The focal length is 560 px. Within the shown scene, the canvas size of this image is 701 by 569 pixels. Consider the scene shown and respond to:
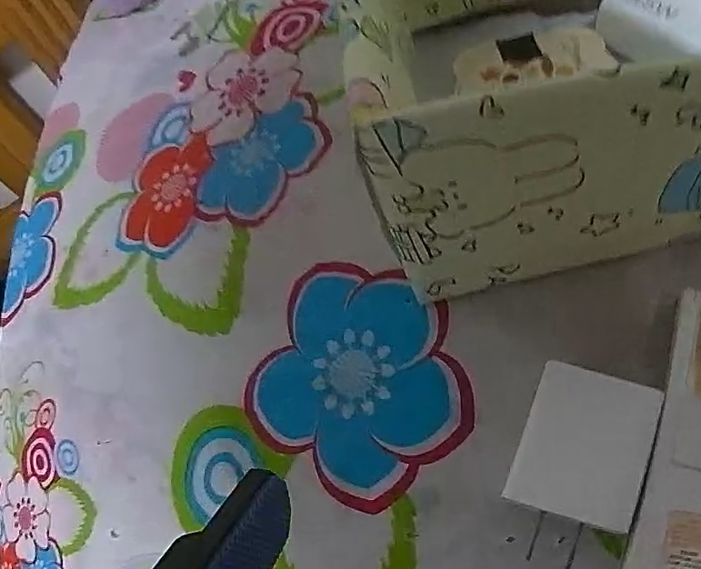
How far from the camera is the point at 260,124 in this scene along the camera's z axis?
0.280 metres

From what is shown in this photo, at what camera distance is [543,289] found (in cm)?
19.6

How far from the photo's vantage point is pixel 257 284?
237 mm

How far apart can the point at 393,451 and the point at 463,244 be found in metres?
0.077

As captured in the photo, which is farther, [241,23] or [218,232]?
[241,23]

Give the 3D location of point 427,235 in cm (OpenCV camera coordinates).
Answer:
(2.2, -1.4, 16.1)

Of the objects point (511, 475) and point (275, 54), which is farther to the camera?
point (275, 54)

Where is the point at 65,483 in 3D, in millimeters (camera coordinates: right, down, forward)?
(-141, 88, 230)

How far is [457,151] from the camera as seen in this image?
129 mm

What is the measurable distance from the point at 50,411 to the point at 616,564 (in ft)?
0.853

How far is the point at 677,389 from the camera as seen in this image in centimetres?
14.7

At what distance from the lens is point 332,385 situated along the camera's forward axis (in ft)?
0.676

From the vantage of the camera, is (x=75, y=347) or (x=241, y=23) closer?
(x=75, y=347)

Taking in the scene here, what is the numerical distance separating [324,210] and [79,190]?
176mm

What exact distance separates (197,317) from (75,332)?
0.263 feet

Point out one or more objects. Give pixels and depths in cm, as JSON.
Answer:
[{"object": "white card", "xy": [585, 460], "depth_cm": 14.6}]

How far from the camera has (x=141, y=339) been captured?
0.246 meters

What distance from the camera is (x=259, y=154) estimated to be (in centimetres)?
27.0
